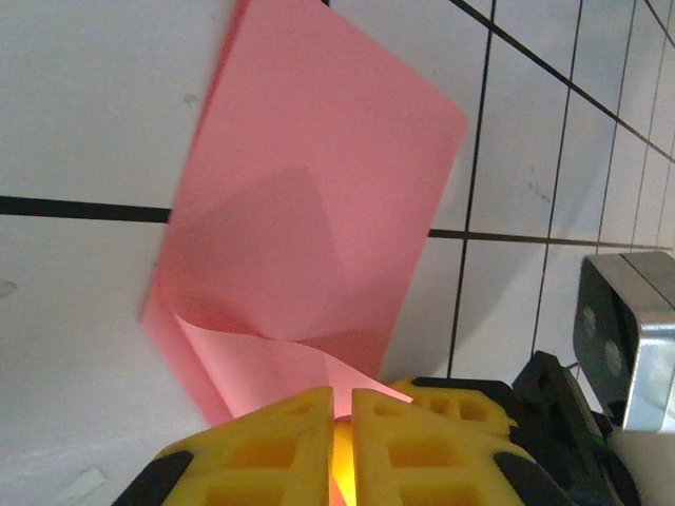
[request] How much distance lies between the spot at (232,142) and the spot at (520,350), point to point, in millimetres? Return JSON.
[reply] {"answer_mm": 229}
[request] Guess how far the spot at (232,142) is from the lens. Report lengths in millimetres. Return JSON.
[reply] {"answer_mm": 119}
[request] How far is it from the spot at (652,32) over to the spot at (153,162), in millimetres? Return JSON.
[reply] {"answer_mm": 439}
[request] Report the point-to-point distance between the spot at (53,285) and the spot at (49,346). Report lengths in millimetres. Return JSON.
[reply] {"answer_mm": 14}
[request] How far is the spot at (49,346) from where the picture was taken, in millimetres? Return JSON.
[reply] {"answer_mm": 96}
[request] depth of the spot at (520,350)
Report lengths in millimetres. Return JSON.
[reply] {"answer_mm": 267}
